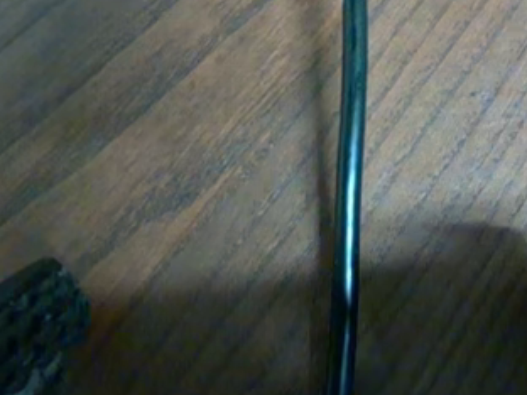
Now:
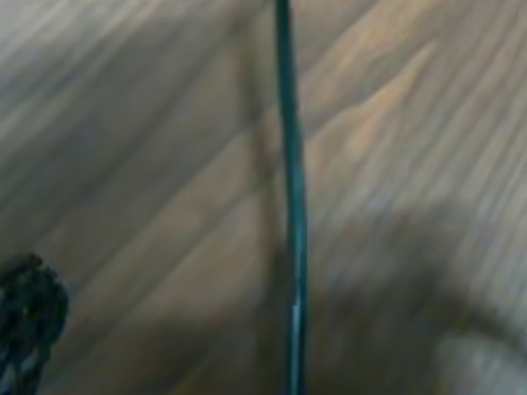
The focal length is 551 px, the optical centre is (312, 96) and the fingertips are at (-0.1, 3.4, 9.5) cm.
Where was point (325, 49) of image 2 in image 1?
out of view
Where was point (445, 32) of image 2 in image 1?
out of view
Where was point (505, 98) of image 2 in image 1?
out of view
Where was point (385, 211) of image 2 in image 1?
[438, 15]
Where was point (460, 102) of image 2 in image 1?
out of view
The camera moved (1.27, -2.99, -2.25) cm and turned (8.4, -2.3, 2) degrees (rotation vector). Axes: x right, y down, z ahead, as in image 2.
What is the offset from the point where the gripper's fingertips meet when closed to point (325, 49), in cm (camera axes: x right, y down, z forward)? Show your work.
In image 1: out of view, so can't triangulate
Estimated depth ≈ 16.4 cm
Right of the camera = (x − centre x) × depth / focal length = (325 − 312) × 16.4 / 551 = 0.4 cm
Down from the camera = (y − centre y) × depth / focal length = (49 − 96) × 16.4 / 551 = -1.4 cm
From the fingertips = (right, down, depth) − fingertips = (0.4, -1.4, 16.4) − (-0.1, 3.4, 9.5) = (0.5, -4.8, 6.9) cm
Would the fingertips close on that exact spot? no
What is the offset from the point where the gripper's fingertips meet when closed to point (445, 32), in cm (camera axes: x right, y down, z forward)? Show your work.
In image 1: out of view, so can't triangulate
Estimated depth ≈ 16.3 cm
Right of the camera = (x − centre x) × depth / focal length = (445 − 312) × 16.3 / 551 = 3.9 cm
Down from the camera = (y − centre y) × depth / focal length = (32 − 96) × 16.3 / 551 = -1.9 cm
From the fingertips = (right, down, depth) − fingertips = (3.9, -1.9, 16.3) − (-0.1, 3.4, 9.5) = (4.0, -5.3, 6.8) cm
Would the fingertips close on that exact spot? no
